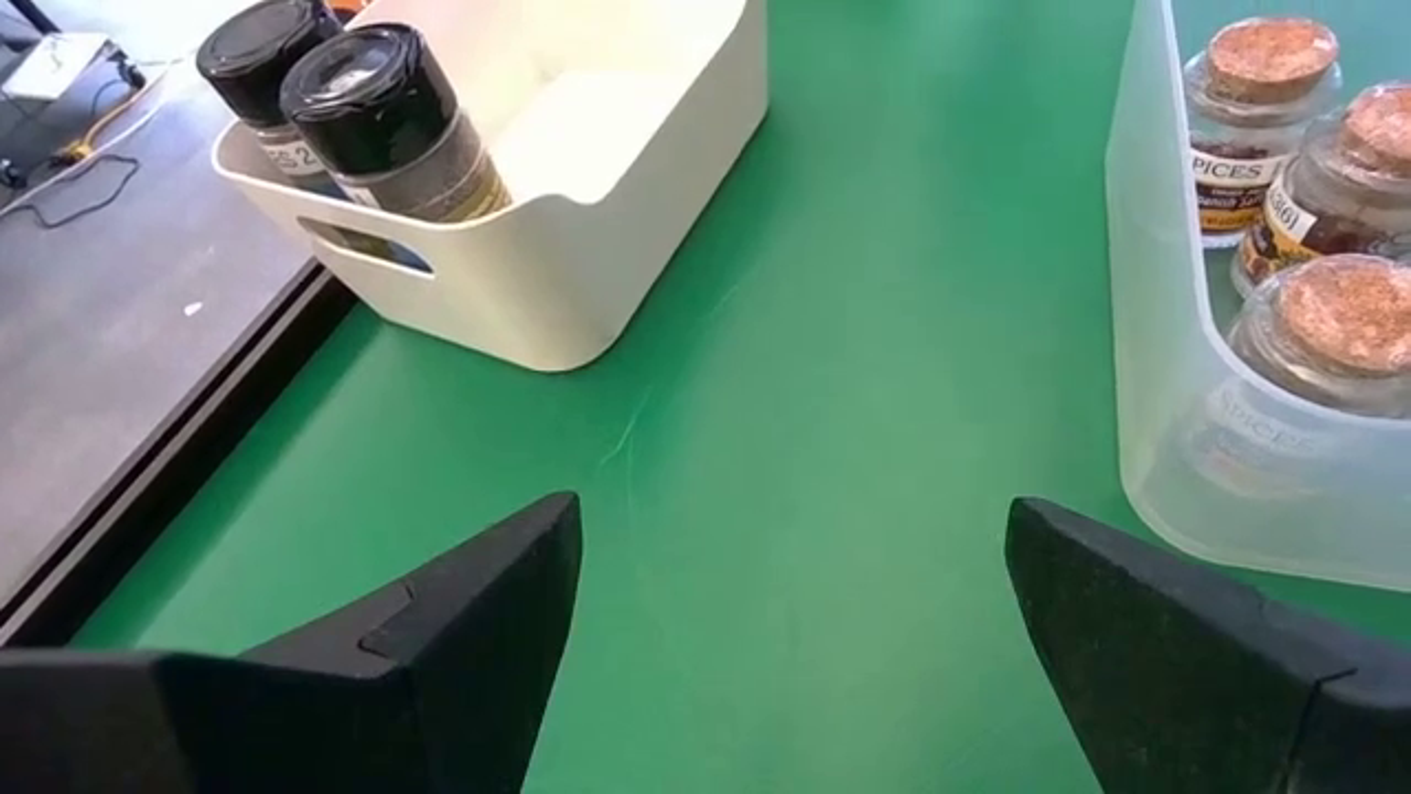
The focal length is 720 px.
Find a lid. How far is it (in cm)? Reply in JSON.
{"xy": [369, 95], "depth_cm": 19.2}
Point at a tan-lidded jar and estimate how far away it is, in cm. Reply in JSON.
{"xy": [1319, 334], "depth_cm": 15.4}
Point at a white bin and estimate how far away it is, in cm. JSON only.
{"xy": [609, 87], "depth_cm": 35.9}
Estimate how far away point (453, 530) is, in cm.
24.2
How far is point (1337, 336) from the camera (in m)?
0.152
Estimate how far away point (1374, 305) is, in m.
0.154
